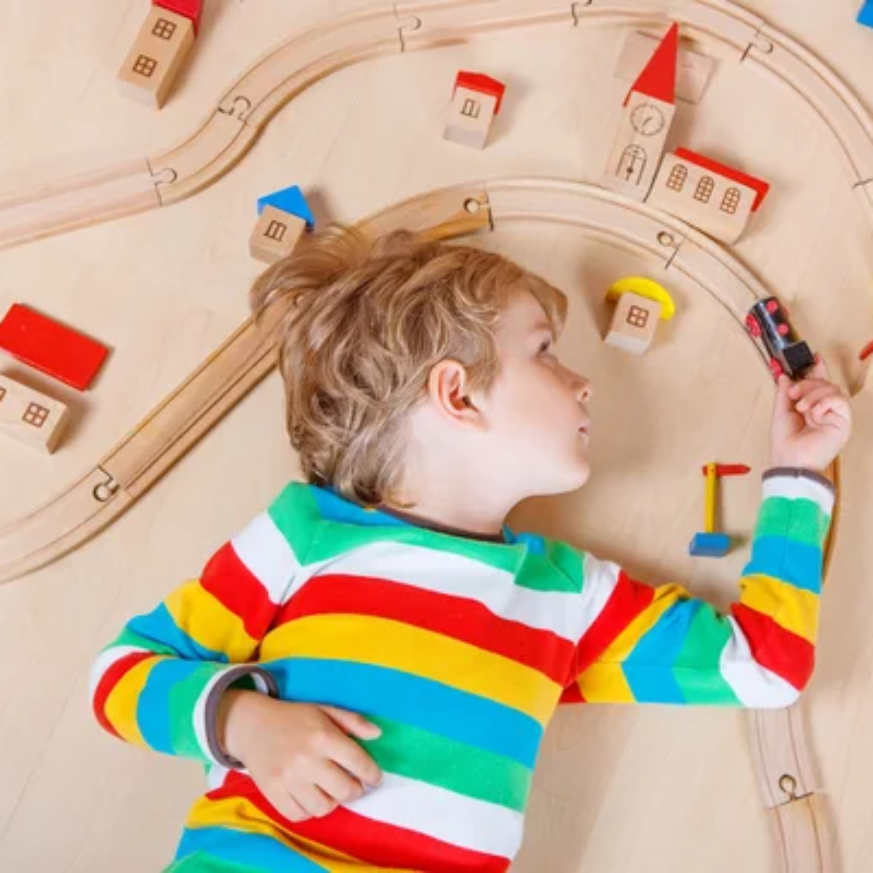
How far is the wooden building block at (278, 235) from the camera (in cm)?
120.2
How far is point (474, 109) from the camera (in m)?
1.231
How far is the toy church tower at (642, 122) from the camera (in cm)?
123.6
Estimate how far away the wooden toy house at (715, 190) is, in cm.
121.5
